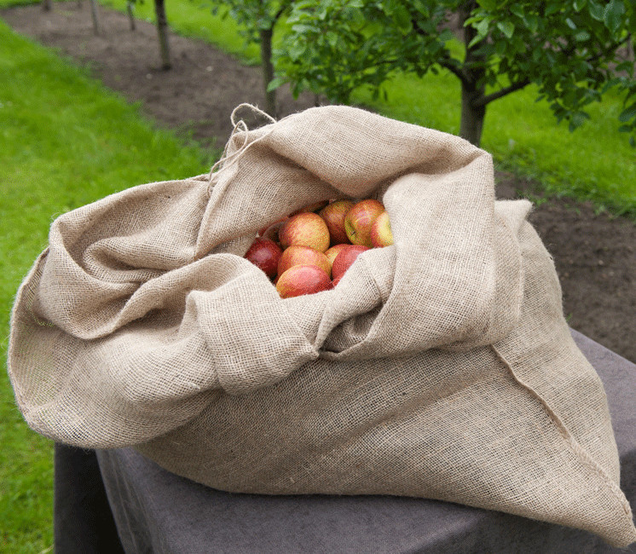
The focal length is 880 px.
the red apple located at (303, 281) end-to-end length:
70 mm.
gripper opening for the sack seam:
10 mm.
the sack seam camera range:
1073 mm.
